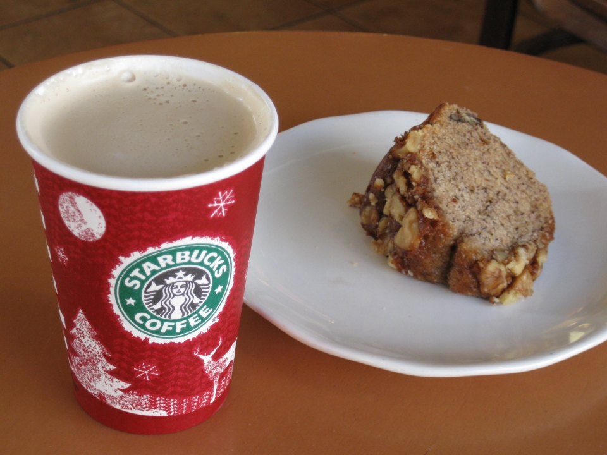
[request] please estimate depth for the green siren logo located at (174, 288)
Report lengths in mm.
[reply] Approx. 333 mm
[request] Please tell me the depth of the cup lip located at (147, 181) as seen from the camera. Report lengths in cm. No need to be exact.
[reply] Approx. 30 cm
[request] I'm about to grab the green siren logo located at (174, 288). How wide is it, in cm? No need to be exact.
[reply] Approx. 4 cm
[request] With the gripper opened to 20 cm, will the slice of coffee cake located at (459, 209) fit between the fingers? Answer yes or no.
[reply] Yes
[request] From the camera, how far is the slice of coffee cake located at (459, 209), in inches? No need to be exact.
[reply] Approx. 20 in
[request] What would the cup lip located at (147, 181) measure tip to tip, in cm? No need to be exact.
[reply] Approx. 8 cm
